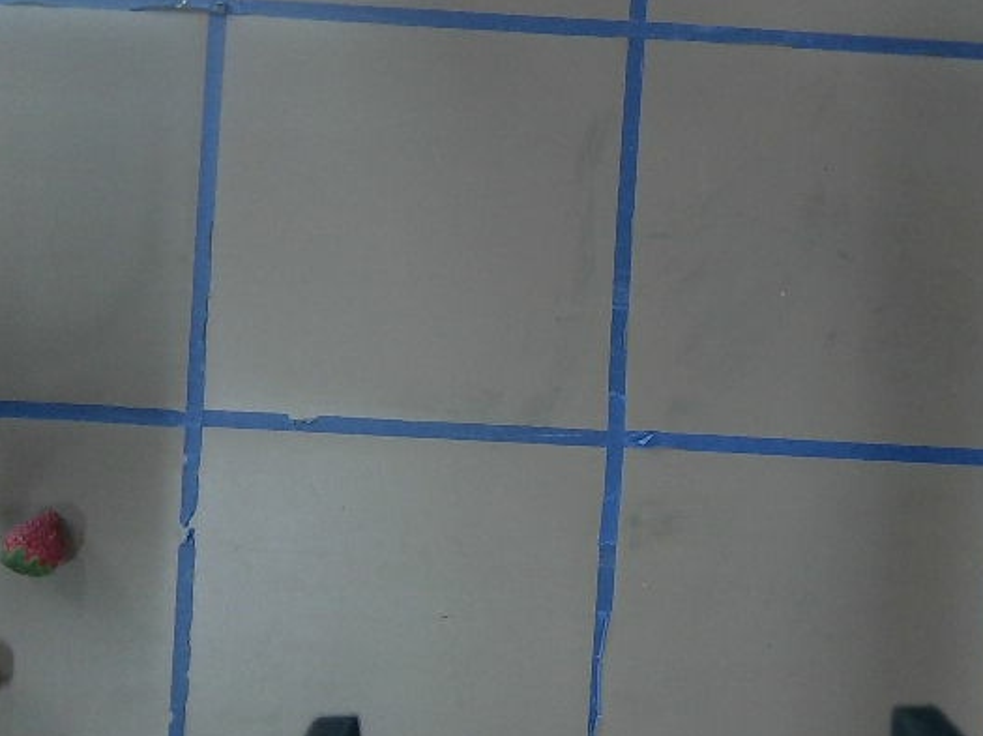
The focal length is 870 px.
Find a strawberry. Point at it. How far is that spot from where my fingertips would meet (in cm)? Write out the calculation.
Where the fingertips would meet: at (621, 731), depth ≈ 16.0 cm
Strawberry: at (34, 545), depth ≈ 47.3 cm
Forward = object depth - fingertip depth = 47.3 - 16.0 = 31.3 cm
Right of the fingertips ≈ -29.6 cm
Down from the fingertips ≈ 1.2 cm
Straight-line distance = √(forward² + right² + down²) = √(31.3² + (-29.6)² + 1.2²) = 43.1 cm
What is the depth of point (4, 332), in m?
0.50
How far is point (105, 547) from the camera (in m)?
0.50
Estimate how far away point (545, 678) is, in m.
0.51
